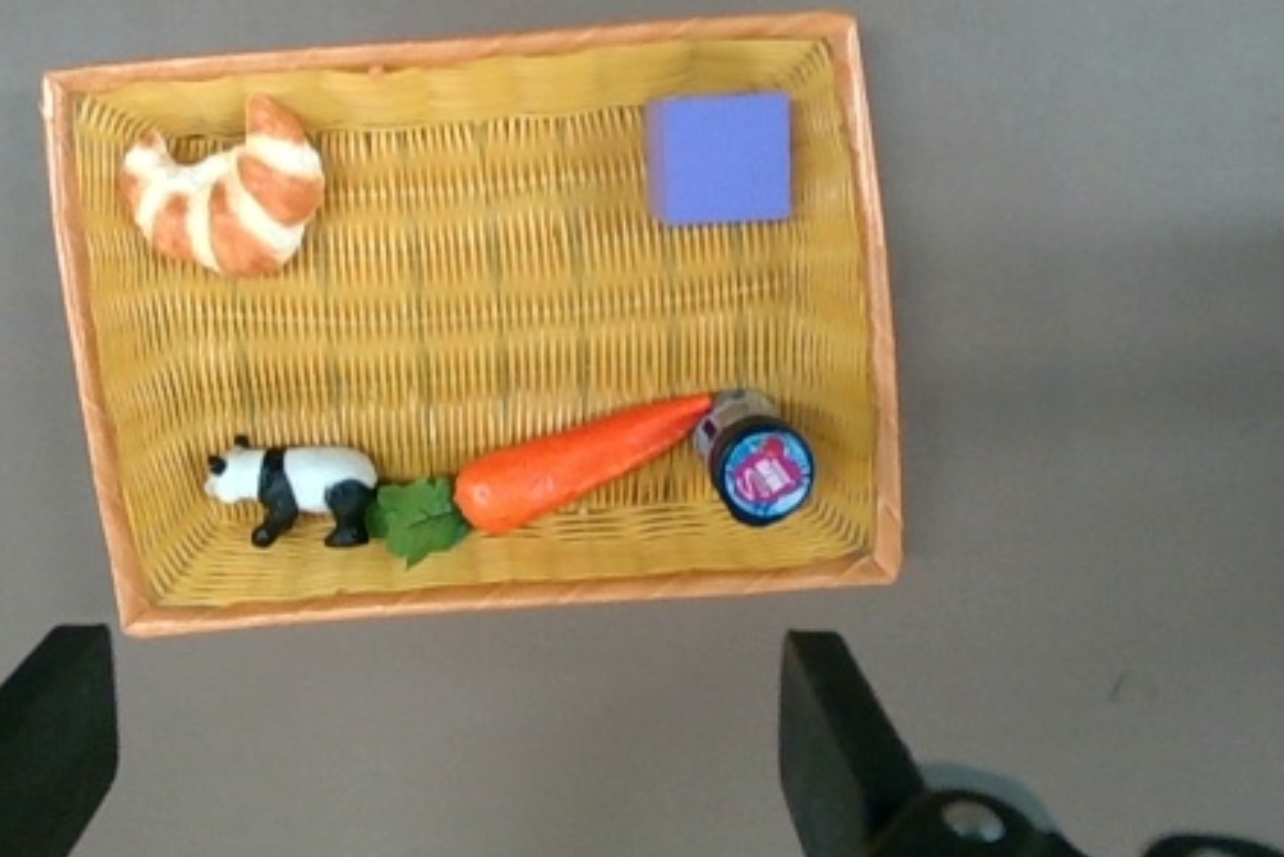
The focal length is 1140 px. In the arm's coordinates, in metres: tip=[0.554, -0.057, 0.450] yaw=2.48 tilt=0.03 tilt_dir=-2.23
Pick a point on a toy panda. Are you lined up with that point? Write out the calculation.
Toy panda: pixel (291, 478)
Spot straight below the gripper: (501, 336)
Error right in the image ≈ -0.112 m
Error up in the image ≈ -0.069 m
Image right, in the arm's axes = (cos(yaw), sin(yaw)) = (cos(2.48), sin(2.48)) = (-0.789, 0.614)
Image up, in the arm's axes = (-sin(yaw), cos(yaw)) = (-0.614, -0.789)
Move = error right · image right + error up · image up = -0.112 · (-0.789, 0.614) + (-0.069) · (-0.614, -0.789) = (0.131, -0.014) m
Target = tip + move = (0.554, -0.057) + (0.131, -0.014) = (0.685, -0.071) m
Length of the move = √(0.131² + (-0.014)²) = 0.132 m
Lined up (within 0.02 m)? 0.132 ≥ 0.02, so no
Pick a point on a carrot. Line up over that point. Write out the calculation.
Carrot: pixel (519, 484)
Spot straight below the gripper: (501, 336)
Error right in the image ≈ 0.007 m
Error up in the image ≈ -0.074 m
Image right, in the arm's axes = (cos(yaw), sin(yaw)) = (cos(2.48), sin(2.48)) = (-0.789, 0.614)
Image up, in the arm's axes = (-sin(yaw), cos(yaw)) = (-0.614, -0.789)
Move = error right · image right + error up · image up = 0.007 · (-0.789, 0.614) + (-0.074) · (-0.614, -0.789) = (0.040, 0.063) m
Target = tip + move = (0.554, -0.057) + (0.040, 0.063) = (0.594, 0.006) m
Length of the move = √(0.040² + 0.063²) = 0.075 m
Lined up before the move (within 0.02 m)? 0.075 ≥ 0.02, so no
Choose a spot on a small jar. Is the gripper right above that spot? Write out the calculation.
Small jar: pixel (758, 460)
Spot straight below the gripper: (501, 336)
Error right in the image ≈ 0.121 m
Error up in the image ≈ -0.053 m
Image right, in the arm's axes = (cos(yaw), sin(yaw)) = (cos(2.48), sin(2.48)) = (-0.789, 0.614)
Image up, in the arm's axes = (-sin(yaw), cos(yaw)) = (-0.614, -0.789)
Move = error right · image right + error up · image up = 0.121 · (-0.789, 0.614) + (-0.053) · (-0.614, -0.789) = (-0.063, 0.116) m
Target = tip + move = (0.554, -0.057) + (-0.063, 0.116) = (0.491, 0.059) m
Length of the move = √((-0.063)² + 0.116²) = 0.132 m
Lined up (within 0.02 m)? 0.132 ≥ 0.02, so no
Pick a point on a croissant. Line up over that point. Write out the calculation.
Croissant: pixel (232, 212)
Spot straight below the gripper: (501, 336)
Error right in the image ≈ -0.131 m
Error up in the image ≈ 0.070 m
Image right, in the arm's axes = (cos(yaw), sin(yaw)) = (cos(2.48), sin(2.48)) = (-0.789, 0.614)
Image up, in the arm's axes = (-sin(yaw), cos(yaw)) = (-0.614, -0.789)
Move = error right · image right + error up · image up = -0.131 · (-0.789, 0.614) + 0.070 · (-0.614, -0.789) = (0.060, -0.136) m
Target = tip + move = (0.554, -0.057) + (0.060, -0.136) = (0.614, -0.193) m
Length of the move = √(0.060² + (-0.136)²) = 0.149 m
Lined up before the move (within 0.02 m)? 0.149 ≥ 0.02, so no
